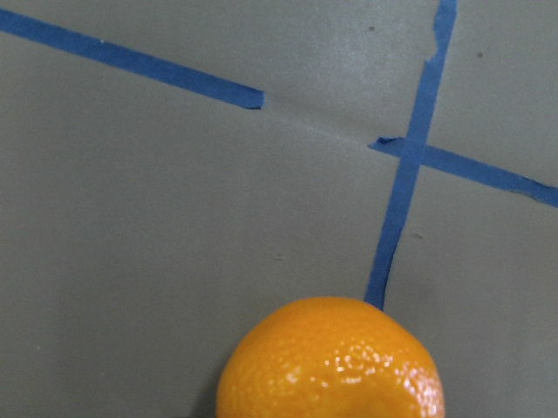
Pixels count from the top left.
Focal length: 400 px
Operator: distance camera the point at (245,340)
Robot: 16.3 centimeters
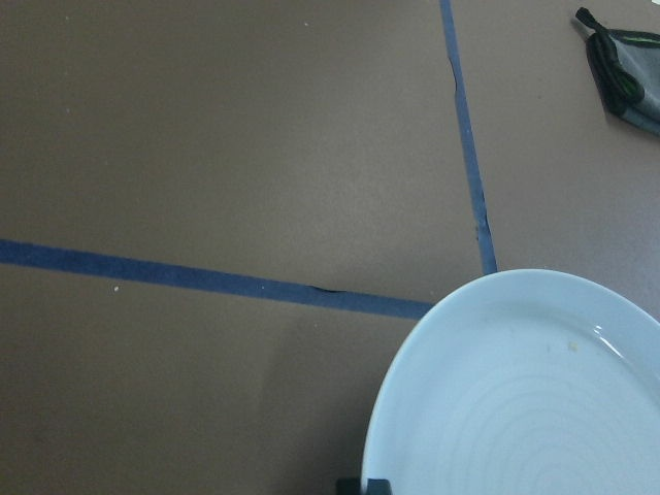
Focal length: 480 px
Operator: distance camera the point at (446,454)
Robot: 18.1 centimeters
